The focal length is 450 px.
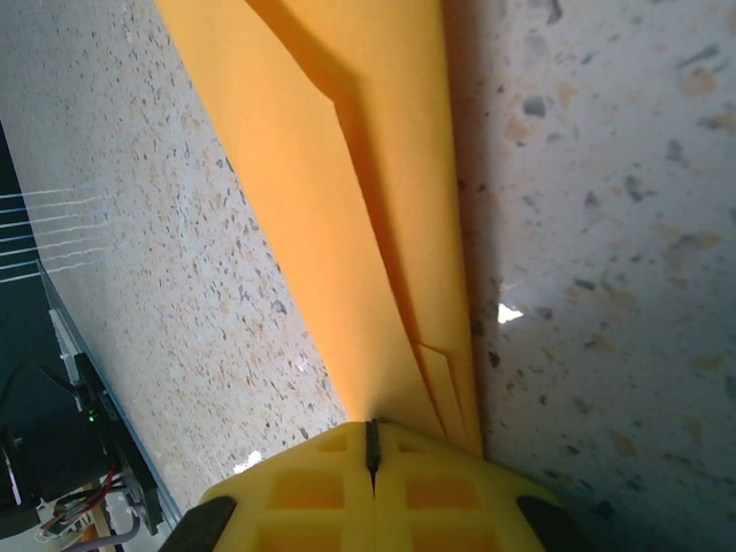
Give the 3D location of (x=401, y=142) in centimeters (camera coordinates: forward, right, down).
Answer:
(6.0, 0.4, -1.9)

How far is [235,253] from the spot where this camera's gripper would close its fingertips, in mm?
66

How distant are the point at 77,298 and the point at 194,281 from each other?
319mm

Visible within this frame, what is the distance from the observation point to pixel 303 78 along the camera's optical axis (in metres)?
0.070

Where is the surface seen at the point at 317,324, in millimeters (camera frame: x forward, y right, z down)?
(95, -11, 9)

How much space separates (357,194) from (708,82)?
1.74 inches

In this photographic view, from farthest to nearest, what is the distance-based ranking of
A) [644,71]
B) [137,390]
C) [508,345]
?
[137,390]
[508,345]
[644,71]

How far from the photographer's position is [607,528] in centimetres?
6.1

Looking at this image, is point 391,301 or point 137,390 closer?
point 391,301

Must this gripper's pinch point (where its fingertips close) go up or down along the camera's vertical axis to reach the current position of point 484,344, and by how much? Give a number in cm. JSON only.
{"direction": "up", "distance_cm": 2.5}

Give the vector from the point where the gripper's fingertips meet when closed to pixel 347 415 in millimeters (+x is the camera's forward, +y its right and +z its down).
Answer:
(11, -6, -3)

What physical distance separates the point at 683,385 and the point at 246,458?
15.2cm

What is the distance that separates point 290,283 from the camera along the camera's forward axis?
99mm

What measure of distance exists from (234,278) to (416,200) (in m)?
0.083

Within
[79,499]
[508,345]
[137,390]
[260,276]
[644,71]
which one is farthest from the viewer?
[79,499]

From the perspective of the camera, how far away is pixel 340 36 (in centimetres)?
6.2

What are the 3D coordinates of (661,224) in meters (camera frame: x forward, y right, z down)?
(0.046, 0.030, -0.006)

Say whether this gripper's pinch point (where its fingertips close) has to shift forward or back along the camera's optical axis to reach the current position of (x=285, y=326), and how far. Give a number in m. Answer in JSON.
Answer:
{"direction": "forward", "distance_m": 0.021}

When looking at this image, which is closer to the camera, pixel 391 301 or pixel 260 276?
pixel 391 301

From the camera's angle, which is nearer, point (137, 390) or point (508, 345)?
point (508, 345)

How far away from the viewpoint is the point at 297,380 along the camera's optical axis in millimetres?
118

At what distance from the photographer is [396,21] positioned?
0.056 meters

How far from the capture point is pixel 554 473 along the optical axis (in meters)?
0.065

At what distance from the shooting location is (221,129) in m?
0.097

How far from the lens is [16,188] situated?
540mm

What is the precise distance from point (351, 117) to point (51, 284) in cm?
62.1
